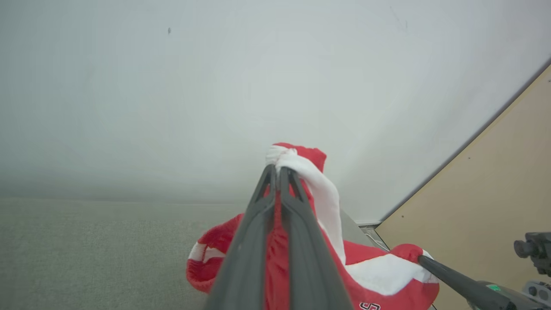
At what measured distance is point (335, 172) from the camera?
2.248 ft

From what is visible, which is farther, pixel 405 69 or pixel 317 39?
pixel 405 69

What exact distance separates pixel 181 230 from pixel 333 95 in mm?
417

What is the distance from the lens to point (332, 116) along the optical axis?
21.15 inches

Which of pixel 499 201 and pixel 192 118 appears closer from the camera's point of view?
pixel 192 118

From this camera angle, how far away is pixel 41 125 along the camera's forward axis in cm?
30.3

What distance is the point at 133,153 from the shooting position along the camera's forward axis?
39.0cm

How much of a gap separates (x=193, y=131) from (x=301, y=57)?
25.5 cm

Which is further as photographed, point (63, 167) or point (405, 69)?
point (405, 69)

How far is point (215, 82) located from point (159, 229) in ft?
0.839

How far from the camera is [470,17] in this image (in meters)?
0.492

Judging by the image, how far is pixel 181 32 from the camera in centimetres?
30.8

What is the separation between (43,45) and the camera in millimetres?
254

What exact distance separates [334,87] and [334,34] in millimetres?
114

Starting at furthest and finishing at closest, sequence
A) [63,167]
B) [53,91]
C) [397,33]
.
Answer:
[397,33] > [63,167] > [53,91]

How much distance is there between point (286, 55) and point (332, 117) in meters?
0.215

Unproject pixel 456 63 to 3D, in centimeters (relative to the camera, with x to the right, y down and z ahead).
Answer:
(51.4, -24.4, 58.1)

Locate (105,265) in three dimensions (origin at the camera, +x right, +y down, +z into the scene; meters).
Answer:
(-0.198, 0.135, 0.237)

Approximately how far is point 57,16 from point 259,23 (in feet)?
0.875

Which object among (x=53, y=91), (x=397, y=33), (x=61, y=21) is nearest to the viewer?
(x=61, y=21)

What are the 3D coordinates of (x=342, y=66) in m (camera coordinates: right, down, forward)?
(0.145, -0.179, 0.458)

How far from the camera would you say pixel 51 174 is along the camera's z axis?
0.350 meters

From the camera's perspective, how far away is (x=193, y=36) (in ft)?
1.044
